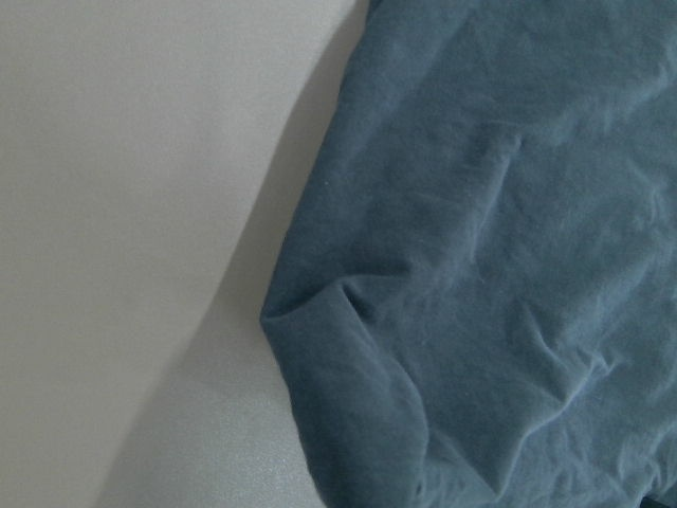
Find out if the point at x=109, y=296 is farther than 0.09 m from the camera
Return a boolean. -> True
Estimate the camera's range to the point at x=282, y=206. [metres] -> About 0.20 m
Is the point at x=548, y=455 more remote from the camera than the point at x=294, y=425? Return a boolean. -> True
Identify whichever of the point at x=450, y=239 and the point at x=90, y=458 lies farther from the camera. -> The point at x=450, y=239
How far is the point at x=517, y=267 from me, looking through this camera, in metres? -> About 0.24 m
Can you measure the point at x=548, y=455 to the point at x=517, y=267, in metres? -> About 0.12 m
